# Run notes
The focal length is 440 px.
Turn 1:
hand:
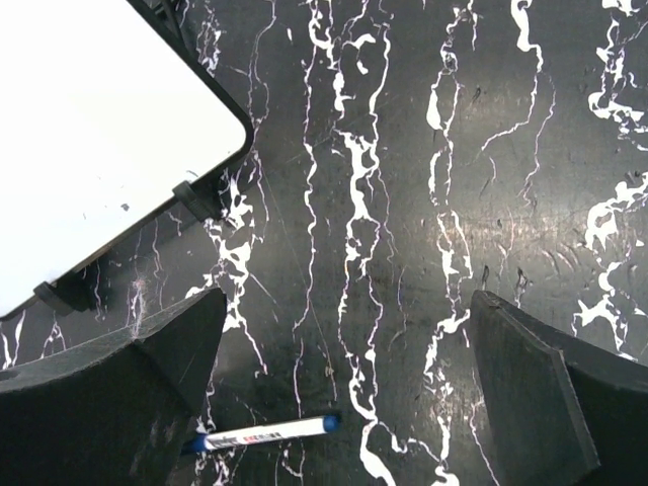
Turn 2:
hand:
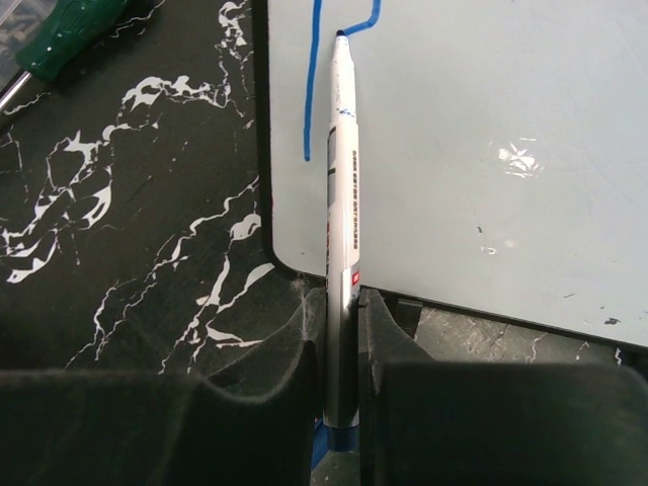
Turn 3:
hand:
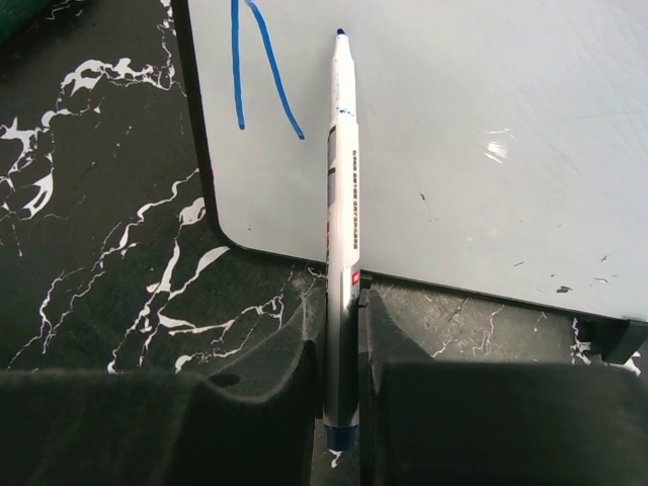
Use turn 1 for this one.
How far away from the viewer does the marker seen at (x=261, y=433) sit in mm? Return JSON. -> {"estimate_mm": 301}
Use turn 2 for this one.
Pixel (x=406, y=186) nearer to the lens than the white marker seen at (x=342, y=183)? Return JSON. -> {"estimate": false}
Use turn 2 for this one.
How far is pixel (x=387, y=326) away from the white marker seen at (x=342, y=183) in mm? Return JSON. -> {"estimate_mm": 49}
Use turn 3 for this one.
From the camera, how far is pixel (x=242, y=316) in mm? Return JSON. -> {"estimate_mm": 254}
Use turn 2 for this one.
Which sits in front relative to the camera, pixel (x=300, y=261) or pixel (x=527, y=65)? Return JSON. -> {"estimate": "pixel (x=527, y=65)"}
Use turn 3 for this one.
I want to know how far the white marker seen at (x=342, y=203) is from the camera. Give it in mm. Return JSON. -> {"estimate_mm": 130}
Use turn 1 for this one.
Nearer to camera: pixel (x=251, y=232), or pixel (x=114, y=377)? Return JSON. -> {"estimate": "pixel (x=114, y=377)"}
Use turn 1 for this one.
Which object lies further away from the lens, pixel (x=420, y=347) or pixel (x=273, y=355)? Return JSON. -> {"estimate": "pixel (x=273, y=355)"}
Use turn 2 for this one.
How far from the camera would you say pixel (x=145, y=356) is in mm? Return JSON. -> {"estimate_mm": 260}
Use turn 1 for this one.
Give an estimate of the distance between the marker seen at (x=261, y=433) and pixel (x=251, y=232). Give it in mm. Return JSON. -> {"estimate_mm": 142}
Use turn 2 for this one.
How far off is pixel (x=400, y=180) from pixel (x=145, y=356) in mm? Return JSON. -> {"estimate_mm": 181}
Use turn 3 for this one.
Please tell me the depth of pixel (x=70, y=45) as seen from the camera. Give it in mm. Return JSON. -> {"estimate_mm": 278}
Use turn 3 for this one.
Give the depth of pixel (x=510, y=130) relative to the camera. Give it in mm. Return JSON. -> {"estimate_mm": 154}
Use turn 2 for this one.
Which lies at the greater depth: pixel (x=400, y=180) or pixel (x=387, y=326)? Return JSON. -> {"estimate": "pixel (x=400, y=180)"}
